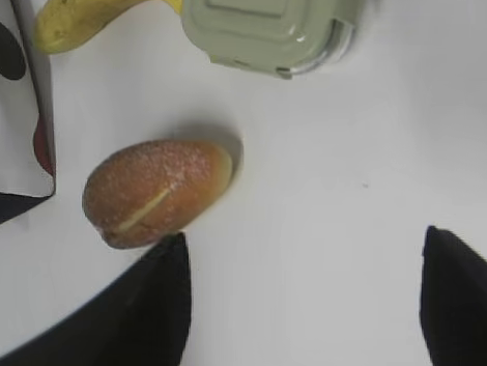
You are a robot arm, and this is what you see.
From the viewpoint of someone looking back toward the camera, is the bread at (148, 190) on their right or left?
right

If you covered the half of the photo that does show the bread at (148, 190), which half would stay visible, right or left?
right

